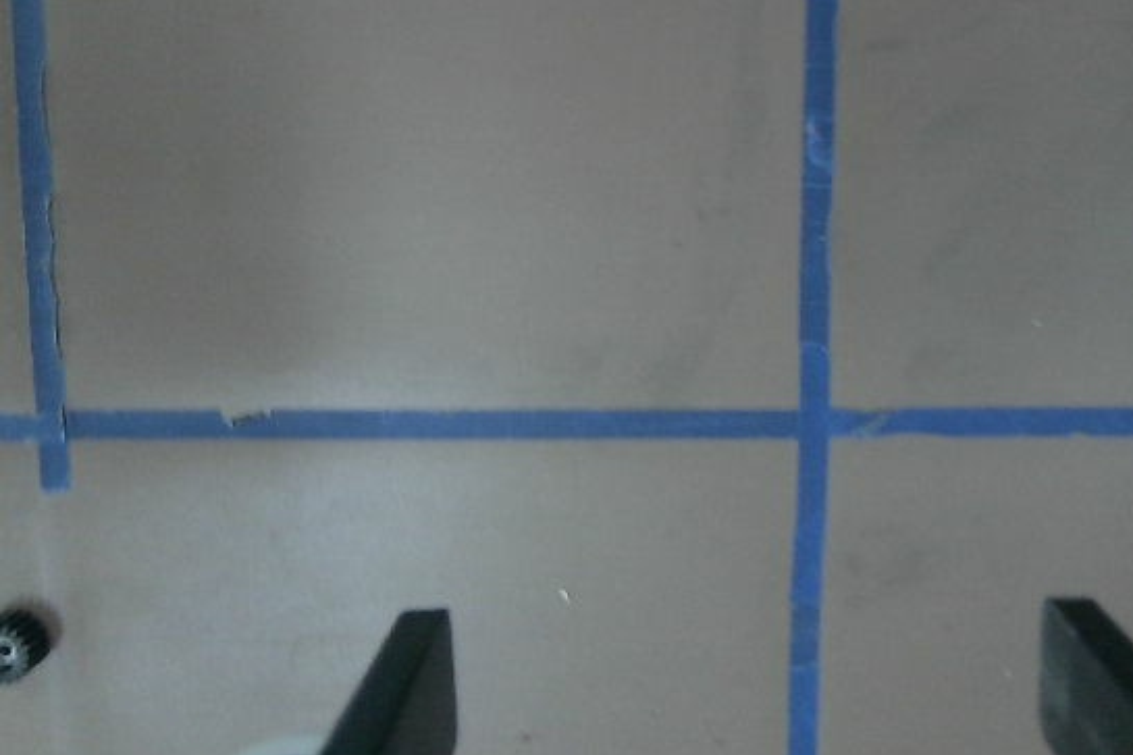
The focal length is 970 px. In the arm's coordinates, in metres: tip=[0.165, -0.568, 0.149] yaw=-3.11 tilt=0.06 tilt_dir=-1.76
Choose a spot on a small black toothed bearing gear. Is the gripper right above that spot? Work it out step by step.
Small black toothed bearing gear: pixel (25, 639)
Going straight down, the gripper lands at: (702, 430)
Offset right in the image ≈ -0.223 m
Offset up in the image ≈ -0.063 m
Image right, in the arm's axes = (cos(yaw), sin(yaw)) = (cos(-3.11), sin(-3.11)) = (-1.000, -0.032)
Image up, in the arm's axes = (-sin(yaw), cos(yaw)) = (0.032, -1.000)
Move = offset right * image right + offset up * image up = -0.223 * (-1.000, -0.032) + (-0.063) * (0.032, -1.000) = (0.221, 0.070) m
Target = tip + move = (0.165, -0.568) + (0.221, 0.070) = (0.386, -0.498) m
Length of the move = sqrt(0.221^2 + 0.070^2) = 0.232 m
Lined up (within 0.02 m)? 0.232 >= 0.02, so no
